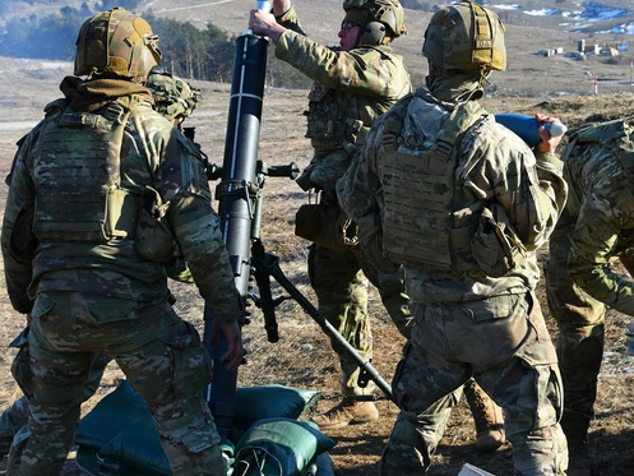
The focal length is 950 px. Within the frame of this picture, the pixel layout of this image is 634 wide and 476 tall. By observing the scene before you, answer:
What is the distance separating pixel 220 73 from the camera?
42100mm

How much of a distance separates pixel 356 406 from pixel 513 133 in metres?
2.89

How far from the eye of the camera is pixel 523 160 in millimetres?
3899

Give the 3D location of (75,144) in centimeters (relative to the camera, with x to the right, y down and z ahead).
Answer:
(-99, -39, 398)

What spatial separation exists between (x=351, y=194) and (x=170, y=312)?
38.1 inches

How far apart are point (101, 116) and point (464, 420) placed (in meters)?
3.25

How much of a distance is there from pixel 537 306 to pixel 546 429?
0.53 metres

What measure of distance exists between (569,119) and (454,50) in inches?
598

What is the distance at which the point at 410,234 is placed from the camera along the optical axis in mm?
4022

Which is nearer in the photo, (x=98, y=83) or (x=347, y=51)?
(x=98, y=83)

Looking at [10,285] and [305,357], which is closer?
[10,285]

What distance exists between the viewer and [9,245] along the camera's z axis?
424 cm

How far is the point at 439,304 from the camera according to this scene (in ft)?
13.2

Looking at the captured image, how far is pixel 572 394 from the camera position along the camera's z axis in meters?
5.18

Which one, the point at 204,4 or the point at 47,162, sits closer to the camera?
the point at 47,162

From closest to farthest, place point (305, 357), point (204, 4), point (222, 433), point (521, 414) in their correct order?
point (521, 414) → point (222, 433) → point (305, 357) → point (204, 4)

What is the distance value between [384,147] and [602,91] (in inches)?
1406

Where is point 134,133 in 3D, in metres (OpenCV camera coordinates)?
(-0.76, -0.44, 4.00)

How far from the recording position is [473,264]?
3.92m

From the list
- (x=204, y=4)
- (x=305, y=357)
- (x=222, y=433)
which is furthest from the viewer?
(x=204, y=4)

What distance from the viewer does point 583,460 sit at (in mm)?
5138

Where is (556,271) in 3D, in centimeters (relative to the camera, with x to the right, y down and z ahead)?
(130, 18, 512)

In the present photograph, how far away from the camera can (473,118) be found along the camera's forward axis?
154 inches
